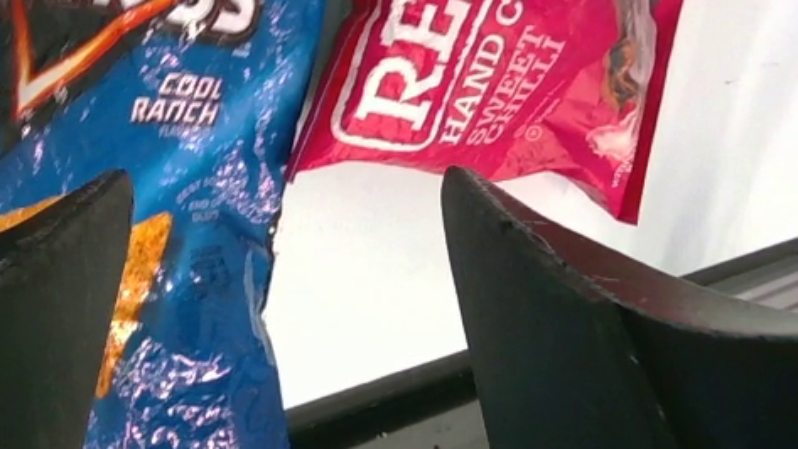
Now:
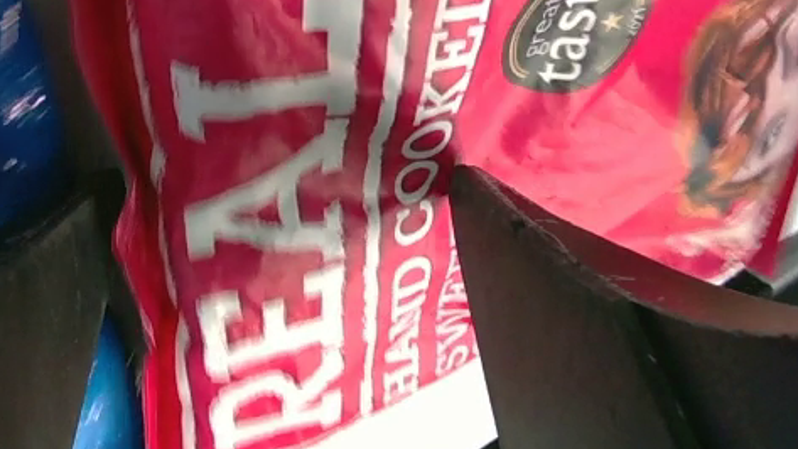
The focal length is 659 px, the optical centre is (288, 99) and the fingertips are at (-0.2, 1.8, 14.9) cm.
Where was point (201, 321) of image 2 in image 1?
out of view
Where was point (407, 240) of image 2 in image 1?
[500, 20]
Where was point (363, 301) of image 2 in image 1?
[465, 42]
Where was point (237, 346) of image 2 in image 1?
[403, 27]
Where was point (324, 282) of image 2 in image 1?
[456, 11]
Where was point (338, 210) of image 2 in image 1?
out of view
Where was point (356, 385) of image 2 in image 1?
[437, 107]
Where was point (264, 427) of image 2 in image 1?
[386, 106]
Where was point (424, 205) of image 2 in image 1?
[518, 6]
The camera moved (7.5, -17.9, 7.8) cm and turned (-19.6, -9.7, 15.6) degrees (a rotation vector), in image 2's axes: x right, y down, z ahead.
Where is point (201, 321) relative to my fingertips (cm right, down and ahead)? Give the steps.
In image 1: out of view, so can't triangulate
Depth ≈ 13.6 cm
Right of the camera = (x - centre x) · depth / focal length = (201 - 288) · 13.6 / 659 = -1.8 cm
Down from the camera = (y - centre y) · depth / focal length = (321 - 99) · 13.6 / 659 = 4.6 cm
Offset = (right, down, depth) - fingertips = (-1.8, 4.6, 13.6) - (-0.2, 1.8, 14.9) = (-1.6, 2.8, -1.3) cm
Between the fingers? maybe
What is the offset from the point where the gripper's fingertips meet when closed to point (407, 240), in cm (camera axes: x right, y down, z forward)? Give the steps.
In image 1: (500, 20)
Lens distortion: small
Corrected for the turn = (500, 20) rotated by (19.6, 9.7, -15.6) degrees = (598, -330)
Disparity in y = -330 - 240 = -570 px
Pixels from centre = -330 - 99 = -429 px
Depth = (focal length · move down - pixels from centre · move ahead) / disparity = (659 · (-17.9) - (-429) · 7.8) / (-570) = (-11796.1 - (-3346.2)) / (-570) = -8449.9 / (-570) = 14.8 cm
Right of the camera = (x - centre x) · depth / focal length = (407 - 288) · 14.8 / 659 = 2.7 cm
Down from the camera = (y - centre y) · depth / focal length = (240 - 99) · 14.8 / 659 = 3.2 cm
Offset = (right, down, depth) - fingertips = (2.7, 3.2, 14.8) - (-0.2, 1.8, 14.9) = (2.9, 1.4, -0.1) cm
Between the fingers? maybe
